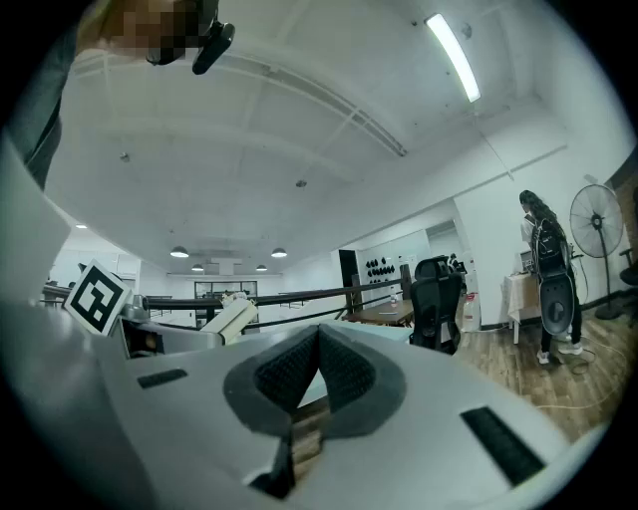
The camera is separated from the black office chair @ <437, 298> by 0.96 metres.
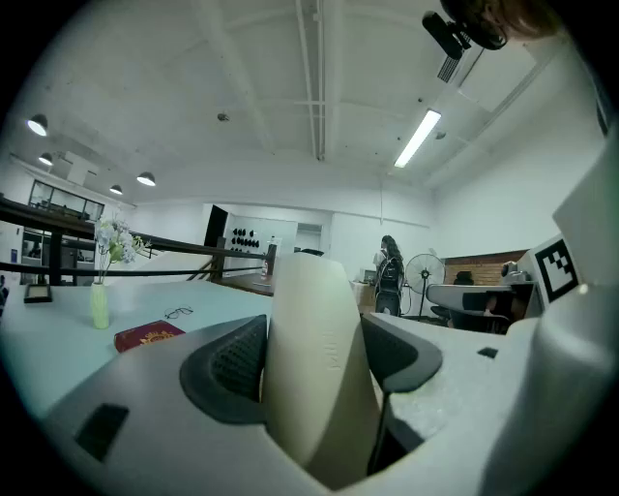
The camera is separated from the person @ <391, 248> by 1.76 metres.
